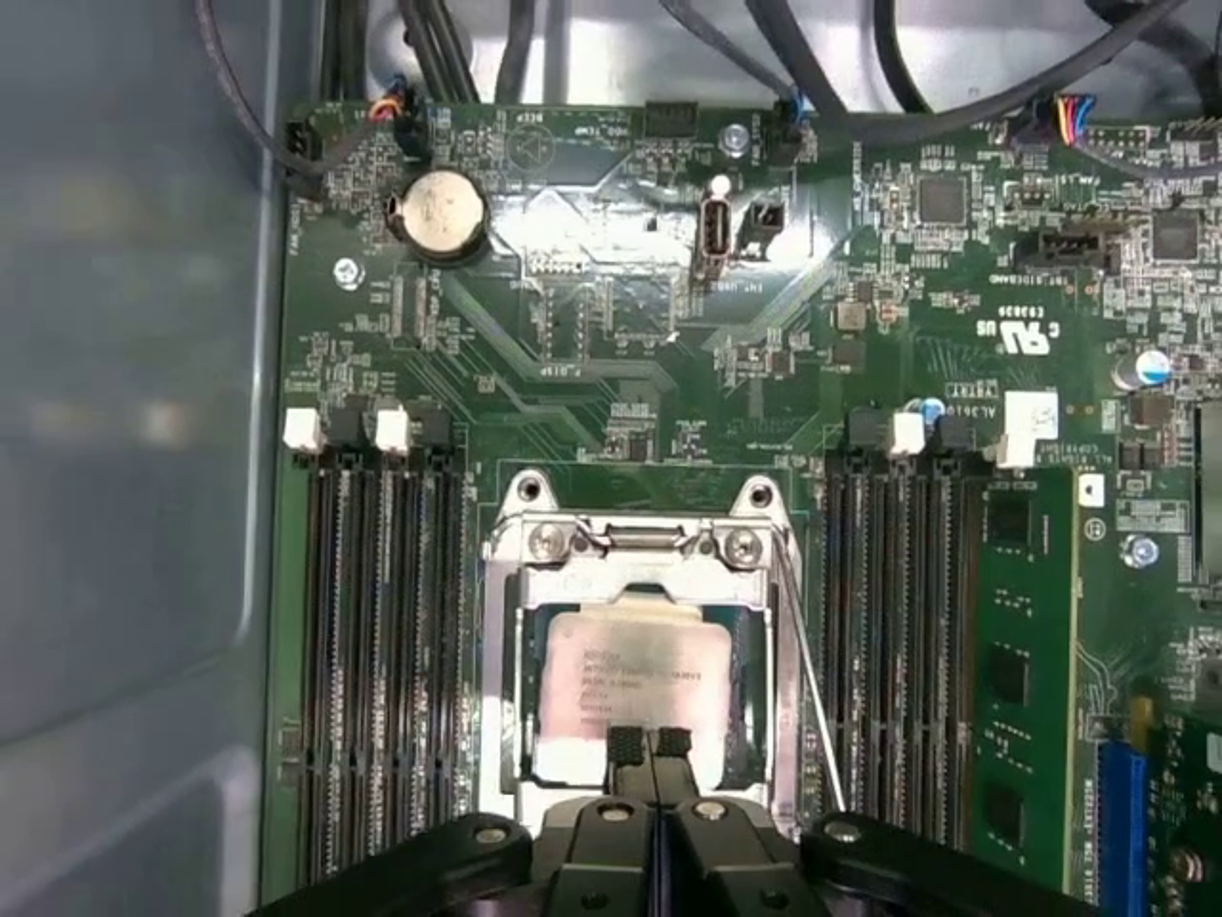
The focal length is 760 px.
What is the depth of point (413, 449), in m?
0.177
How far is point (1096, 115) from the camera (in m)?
0.197
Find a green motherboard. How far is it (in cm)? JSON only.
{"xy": [697, 304], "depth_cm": 18.6}
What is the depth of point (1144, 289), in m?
0.185
